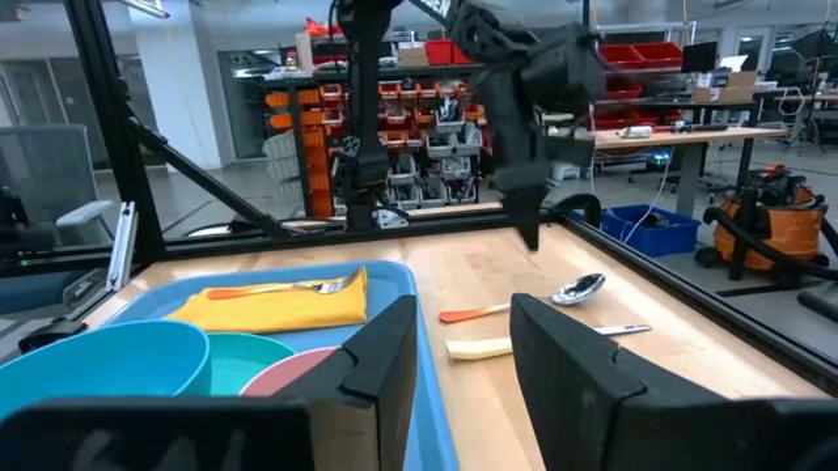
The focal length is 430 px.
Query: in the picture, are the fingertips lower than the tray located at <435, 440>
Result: Nope.
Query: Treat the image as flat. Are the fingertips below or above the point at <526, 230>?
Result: In the image, the fingertips are below the point at <526, 230>.
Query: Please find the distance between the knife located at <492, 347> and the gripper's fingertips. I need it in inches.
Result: It measures 12.8 inches.
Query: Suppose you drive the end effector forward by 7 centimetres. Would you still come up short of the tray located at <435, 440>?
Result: Yep
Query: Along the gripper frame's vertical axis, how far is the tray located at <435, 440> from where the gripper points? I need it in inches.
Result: The up/down move of the end effector in its own frame that lines it up with the tray located at <435, 440> is 7.2 inches down.
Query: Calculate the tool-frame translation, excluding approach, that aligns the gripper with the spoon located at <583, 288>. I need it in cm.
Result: It's 17.9 centimetres to the right and 17.6 centimetres down in the gripper's frame.
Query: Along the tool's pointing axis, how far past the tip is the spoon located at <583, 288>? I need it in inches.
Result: 13.7 inches.
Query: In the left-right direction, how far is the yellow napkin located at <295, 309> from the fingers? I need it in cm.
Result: From here, 16.3 centimetres to the left.
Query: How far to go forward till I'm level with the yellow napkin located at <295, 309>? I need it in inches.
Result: Close to 13.9 inches.
